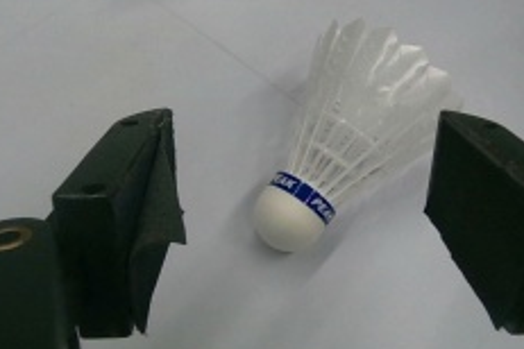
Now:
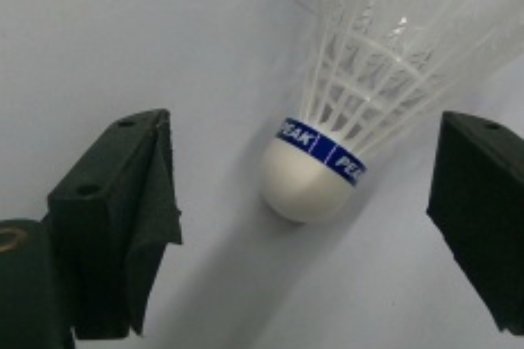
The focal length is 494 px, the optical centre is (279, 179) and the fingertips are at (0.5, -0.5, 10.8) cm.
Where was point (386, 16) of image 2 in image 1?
[350, 102]
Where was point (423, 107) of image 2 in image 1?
[376, 168]
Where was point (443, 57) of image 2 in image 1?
[389, 131]
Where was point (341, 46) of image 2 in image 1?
[318, 121]
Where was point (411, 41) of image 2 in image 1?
[367, 120]
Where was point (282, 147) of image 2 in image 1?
[273, 191]
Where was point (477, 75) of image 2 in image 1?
[414, 146]
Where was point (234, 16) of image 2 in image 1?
[242, 104]
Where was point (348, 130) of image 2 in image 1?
[322, 179]
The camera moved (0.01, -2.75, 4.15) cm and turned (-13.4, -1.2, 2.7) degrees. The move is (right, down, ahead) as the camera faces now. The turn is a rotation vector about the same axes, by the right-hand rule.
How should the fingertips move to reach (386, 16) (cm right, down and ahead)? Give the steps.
Same point in image 1: (350, 102)
Lens distortion: small
Without the rotation = (350, 102) rotated by (13.4, 1.2, -2.7) degrees = (359, -28)
Shift in y = -28 − 16 = -44 px
Pixels from centre = -28 − 179 = -207 px
Depth = (focal length × move down − pixels from centre × move ahead) ÷ shift = (494 × (-2.75) − (-207) × 4.15) ÷ (-44) = (-1358.5 − (-859.05)) ÷ (-44) = -499.45 ÷ (-44) = 11.4 cm
Right of the camera = (x − centre x) × depth ÷ focal length = (386 − 279) × 11.4 ÷ 494 = 2.5 cm
Down from the camera = (y − centre y) × depth ÷ focal length = (16 − 179) × 11.4 ÷ 494 = -3.8 cm
From the fingertips = (right, down, depth) − fingertips = (2.5, -3.8, 11.4) − (0.5, -0.5, 10.8) = (2.0, -3.3, 0.6) cm
If I closed now, would that point be between the fingertips? no
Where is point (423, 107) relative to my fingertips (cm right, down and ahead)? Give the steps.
Same point in image 1: (376, 168)
Lens distortion: small
Without the rotation = (376, 168) rotated by (13.4, 1.2, -2.7) degrees = (387, 44)
Shift in y = 44 − 107 = -63 px
Pixels from centre = 44 − 179 = -135 px
Depth = (focal length × move down − pixels from centre × move ahead) ÷ shift = (494 × (-2.75) − (-135) × 4.15) ÷ (-63) = (-1358.5 − (-560.25)) ÷ (-63) = -798.25 ÷ (-63) = 12.7 cm
Right of the camera = (x − centre x) × depth ÷ focal length = (423 − 279) × 12.7 ÷ 494 = 3.7 cm
Down from the camera = (y − centre y) × depth ÷ focal length = (107 − 179) × 12.7 ÷ 494 = -1.9 cm
From the fingertips = (right, down, depth) − fingertips = (3.7, -1.9, 12.7) − (0.5, -0.5, 10.8) = (3.2, -1.4, 1.9) cm
If I closed now, would that point be between the fingertips? no
